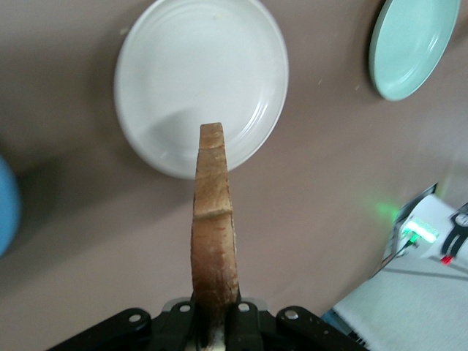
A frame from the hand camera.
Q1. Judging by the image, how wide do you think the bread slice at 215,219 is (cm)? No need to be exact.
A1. roughly 2 cm

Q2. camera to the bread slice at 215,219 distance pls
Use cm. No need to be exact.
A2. I'd say 12 cm.

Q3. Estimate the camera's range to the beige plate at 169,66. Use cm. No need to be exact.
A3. That's 29 cm.

